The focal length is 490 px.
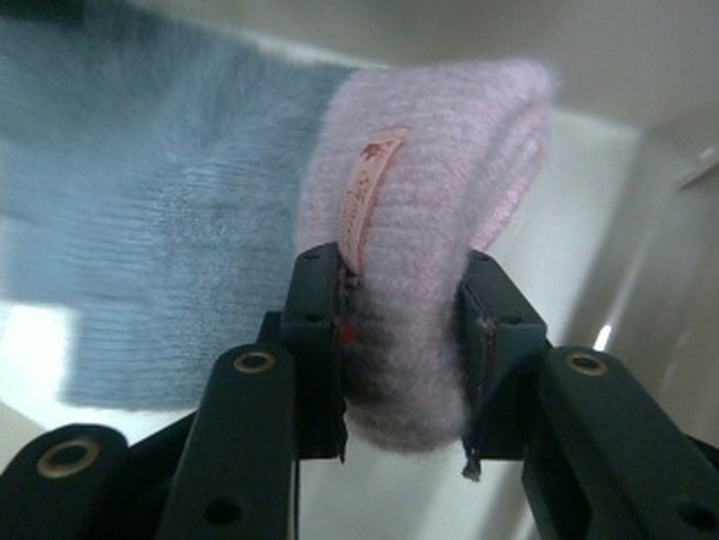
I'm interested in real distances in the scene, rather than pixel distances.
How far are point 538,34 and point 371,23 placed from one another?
5.6 cm

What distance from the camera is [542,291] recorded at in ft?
0.493

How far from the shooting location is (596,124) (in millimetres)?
150

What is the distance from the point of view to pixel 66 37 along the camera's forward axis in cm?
19.0

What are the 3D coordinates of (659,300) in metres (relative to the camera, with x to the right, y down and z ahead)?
(0.086, 0.009, 0.142)

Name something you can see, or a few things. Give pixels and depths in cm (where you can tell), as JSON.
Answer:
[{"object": "bin", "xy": [657, 68]}, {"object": "lilac cuff", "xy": [432, 145], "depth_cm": 10.5}]

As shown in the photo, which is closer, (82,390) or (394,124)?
(394,124)

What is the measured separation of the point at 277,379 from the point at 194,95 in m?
0.150

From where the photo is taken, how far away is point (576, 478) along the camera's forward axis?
62mm

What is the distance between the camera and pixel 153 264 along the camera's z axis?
0.178 m

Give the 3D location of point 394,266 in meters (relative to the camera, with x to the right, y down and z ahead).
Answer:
(0.007, -0.001, 0.096)

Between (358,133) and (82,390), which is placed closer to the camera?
(358,133)

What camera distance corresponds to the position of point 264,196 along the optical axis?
0.168 m

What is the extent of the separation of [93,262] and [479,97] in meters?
0.156

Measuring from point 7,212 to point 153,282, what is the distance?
81 mm

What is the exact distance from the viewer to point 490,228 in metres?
0.126

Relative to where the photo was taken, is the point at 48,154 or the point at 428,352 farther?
the point at 48,154

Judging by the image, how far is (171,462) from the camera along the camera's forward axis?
67 mm
